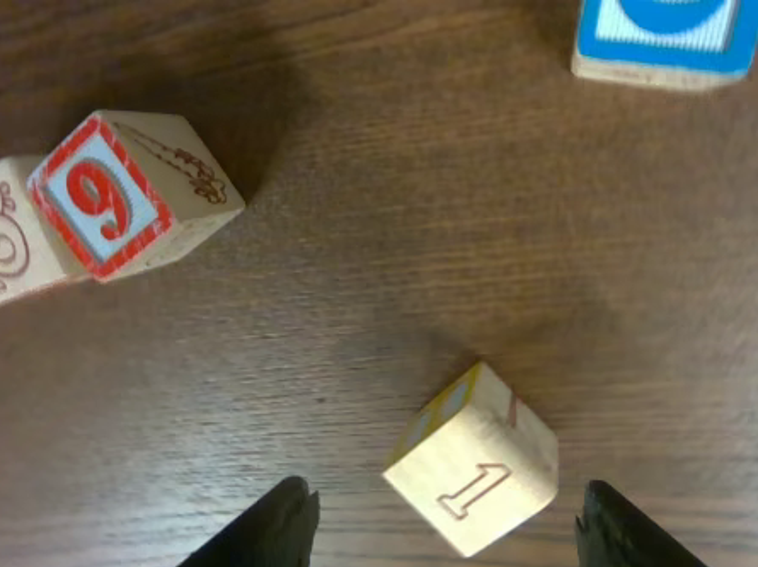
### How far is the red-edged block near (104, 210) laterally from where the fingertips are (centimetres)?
left 7.9

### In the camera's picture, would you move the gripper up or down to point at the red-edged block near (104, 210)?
up

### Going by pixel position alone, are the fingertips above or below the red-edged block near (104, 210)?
below

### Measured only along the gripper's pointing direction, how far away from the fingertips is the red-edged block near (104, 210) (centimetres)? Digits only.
5.3

